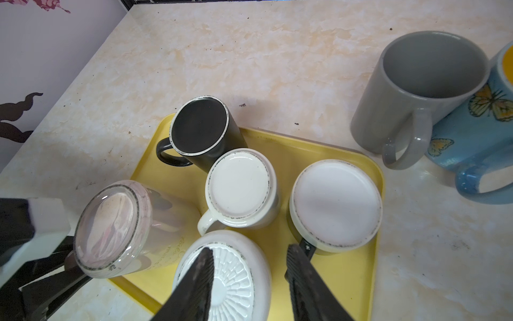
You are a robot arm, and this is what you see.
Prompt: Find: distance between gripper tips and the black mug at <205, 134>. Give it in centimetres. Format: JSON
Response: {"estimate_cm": 14.6}

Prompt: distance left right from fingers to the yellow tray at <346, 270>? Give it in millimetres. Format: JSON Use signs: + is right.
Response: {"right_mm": 115}

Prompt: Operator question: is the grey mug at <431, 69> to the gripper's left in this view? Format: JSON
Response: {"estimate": false}

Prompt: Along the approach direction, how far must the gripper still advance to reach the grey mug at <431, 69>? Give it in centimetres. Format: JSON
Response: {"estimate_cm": 15.1}

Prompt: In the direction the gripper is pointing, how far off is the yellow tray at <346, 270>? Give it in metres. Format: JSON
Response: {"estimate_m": 0.066}

